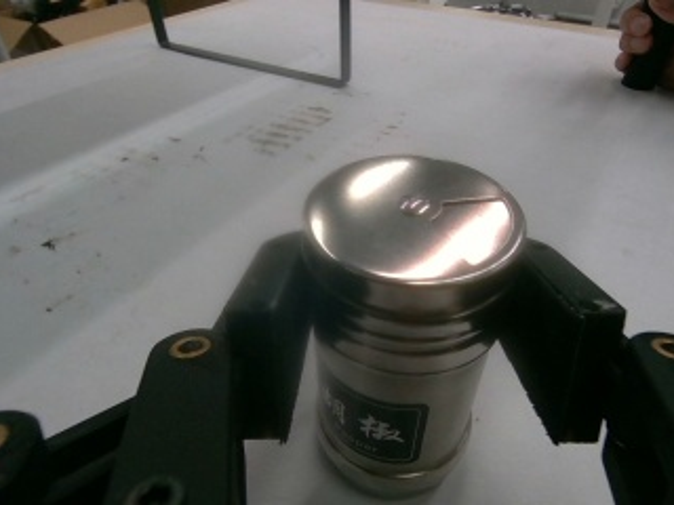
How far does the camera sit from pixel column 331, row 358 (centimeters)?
About 8.1 cm from the camera.
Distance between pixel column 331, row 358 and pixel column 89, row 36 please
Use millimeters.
Straight line: 2281 mm.
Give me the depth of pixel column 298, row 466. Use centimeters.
Approximately 12.6 cm.
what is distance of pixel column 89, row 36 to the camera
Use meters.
Estimated at 1.915 m.
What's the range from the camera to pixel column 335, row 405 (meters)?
It's 0.089 m away.
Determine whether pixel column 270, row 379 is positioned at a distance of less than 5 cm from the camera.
No.
